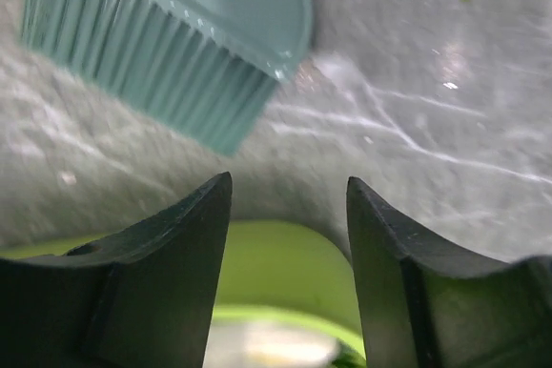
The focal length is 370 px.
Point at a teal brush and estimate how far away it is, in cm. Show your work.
Location: (178, 10)
Opposite edges: (24, 12), (309, 38)
Span in the image = sqrt((309 - 24)^2 + (38 - 12)^2) = 286 px
Actual span: about 13.6 cm
Distance from the camera = focal length * actual span / span in the image = 370 * 13.6 / 286 = 17.6 cm
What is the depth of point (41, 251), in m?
0.261
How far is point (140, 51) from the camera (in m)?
0.180
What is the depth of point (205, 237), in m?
0.115
